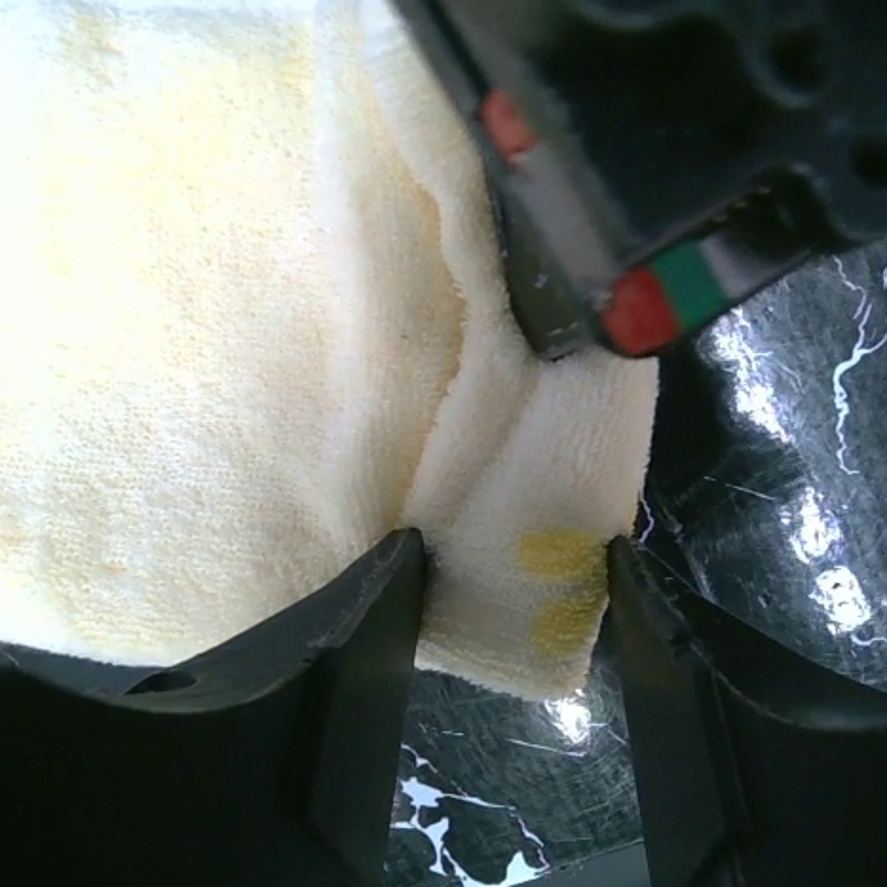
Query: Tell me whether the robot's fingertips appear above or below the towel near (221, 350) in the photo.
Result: below
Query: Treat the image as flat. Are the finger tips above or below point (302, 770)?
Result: above
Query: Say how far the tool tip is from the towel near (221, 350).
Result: 7.0 cm
